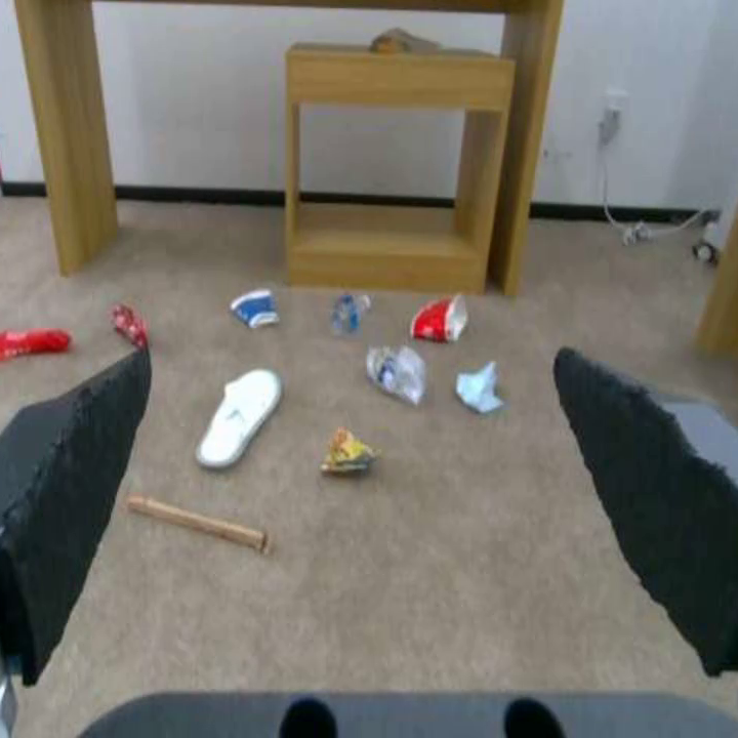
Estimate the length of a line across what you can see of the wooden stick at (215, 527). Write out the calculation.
Actual size: about 24.9 cm
Opposite edges: (128, 499), (270, 545)
Size in pixels = sqrt((270 - 128)^2 + (545 - 499)^2) = 149 px
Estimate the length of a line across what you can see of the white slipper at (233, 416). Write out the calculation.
Actual size: about 9.1 cm
Opposite edges: (219, 406), (256, 432)
Size in pixels = sqrt((256 - 219)^2 + (432 - 406)^2) = 45 px
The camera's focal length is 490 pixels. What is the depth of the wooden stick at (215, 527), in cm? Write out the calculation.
Distance from the camera = focal length * actual size / size in pixels = 490 * 24.9 / 149 = 81.9 cm
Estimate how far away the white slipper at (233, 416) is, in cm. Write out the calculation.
Distance from the camera = focal length * actual size / size in pixels = 490 * 9.1 / 45 = 99.1 cm
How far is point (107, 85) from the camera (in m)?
1.861
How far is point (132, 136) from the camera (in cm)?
192.2
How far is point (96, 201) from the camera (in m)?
1.630
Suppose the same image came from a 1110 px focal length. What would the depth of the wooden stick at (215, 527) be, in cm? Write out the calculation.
Distance from the camera = focal length * actual size / size in pixels = 1110 * 24.9 / 149 = 185.5 cm
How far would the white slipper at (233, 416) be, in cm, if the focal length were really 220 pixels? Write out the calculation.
Distance from the camera = focal length * actual size / size in pixels = 220 * 9.1 / 45 = 44.5 cm
